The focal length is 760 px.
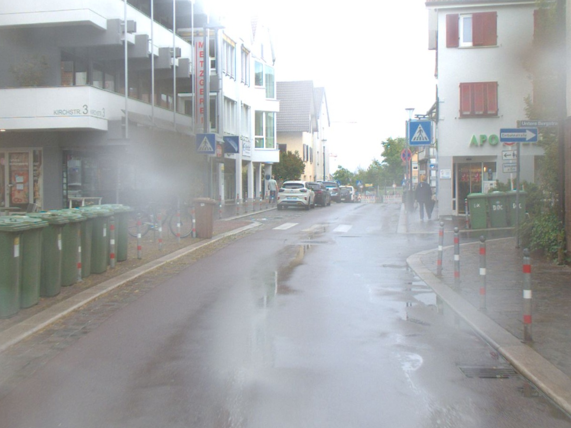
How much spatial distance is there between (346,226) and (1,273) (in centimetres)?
1996

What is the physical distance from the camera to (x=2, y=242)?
330 inches

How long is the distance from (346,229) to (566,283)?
1469 centimetres

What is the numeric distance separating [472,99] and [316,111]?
49634 mm

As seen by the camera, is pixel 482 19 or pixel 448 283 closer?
pixel 448 283

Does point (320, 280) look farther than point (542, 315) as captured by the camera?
Yes

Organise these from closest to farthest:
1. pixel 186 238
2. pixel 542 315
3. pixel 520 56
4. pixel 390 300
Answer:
pixel 542 315
pixel 390 300
pixel 186 238
pixel 520 56

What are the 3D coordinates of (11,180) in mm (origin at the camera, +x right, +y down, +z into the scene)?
(-10270, -1176, 28239)

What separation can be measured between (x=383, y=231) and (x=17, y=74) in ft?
46.6

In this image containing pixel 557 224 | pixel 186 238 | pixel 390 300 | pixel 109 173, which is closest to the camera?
pixel 390 300

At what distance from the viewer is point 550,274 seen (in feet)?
42.3

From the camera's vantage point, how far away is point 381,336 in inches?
321

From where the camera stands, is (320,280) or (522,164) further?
(522,164)

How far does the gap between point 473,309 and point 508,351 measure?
241 cm

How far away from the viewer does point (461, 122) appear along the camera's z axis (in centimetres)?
3015

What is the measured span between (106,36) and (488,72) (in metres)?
14.6

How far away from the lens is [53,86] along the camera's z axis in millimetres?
27761

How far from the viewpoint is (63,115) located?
26118 mm

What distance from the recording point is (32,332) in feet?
25.7

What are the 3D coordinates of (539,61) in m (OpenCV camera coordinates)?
(8.48, -4.87, 25.79)

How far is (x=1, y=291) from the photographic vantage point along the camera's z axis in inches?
331

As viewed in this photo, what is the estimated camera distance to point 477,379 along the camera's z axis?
6405 mm

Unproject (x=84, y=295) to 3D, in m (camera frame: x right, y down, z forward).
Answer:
(-2.78, 1.08, 10.49)
